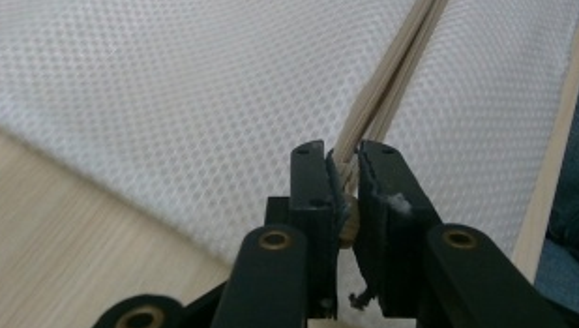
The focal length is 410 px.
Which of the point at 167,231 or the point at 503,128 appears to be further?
the point at 503,128

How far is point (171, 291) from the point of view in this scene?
138 mm

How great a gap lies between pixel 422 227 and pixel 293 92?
0.362ft

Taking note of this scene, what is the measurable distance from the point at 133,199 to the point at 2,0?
0.376ft

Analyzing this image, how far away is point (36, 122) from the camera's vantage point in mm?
159

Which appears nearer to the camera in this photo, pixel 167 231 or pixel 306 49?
pixel 167 231

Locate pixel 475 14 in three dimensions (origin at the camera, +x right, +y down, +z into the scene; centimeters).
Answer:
(9.5, -7.7, 20.0)

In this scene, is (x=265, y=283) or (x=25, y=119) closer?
(x=265, y=283)

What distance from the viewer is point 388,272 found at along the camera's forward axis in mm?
78

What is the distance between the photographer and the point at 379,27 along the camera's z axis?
0.632 feet

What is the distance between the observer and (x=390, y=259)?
78 mm

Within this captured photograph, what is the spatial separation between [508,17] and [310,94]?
117 mm

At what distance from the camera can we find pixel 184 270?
0.463 feet

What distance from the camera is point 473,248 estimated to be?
0.218 ft

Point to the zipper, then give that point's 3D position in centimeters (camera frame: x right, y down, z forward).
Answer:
(400,74), at (5.1, -4.1, 18.2)

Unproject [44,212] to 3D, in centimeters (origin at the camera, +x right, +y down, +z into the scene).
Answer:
(-8.5, 1.7, 14.5)

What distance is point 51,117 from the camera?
16.0 cm

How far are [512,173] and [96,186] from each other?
0.165 metres
